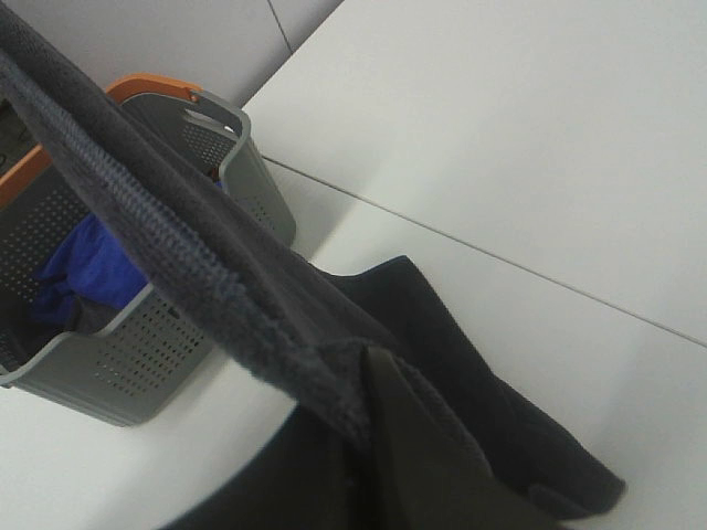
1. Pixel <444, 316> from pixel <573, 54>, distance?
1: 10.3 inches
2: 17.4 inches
2: 17.4 inches
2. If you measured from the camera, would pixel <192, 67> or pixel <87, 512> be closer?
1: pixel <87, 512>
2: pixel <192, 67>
1: pixel <87, 512>
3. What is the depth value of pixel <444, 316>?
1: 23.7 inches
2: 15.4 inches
1: 23.7 inches
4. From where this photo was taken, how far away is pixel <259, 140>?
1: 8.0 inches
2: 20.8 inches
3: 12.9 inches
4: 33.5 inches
4: 33.5 inches
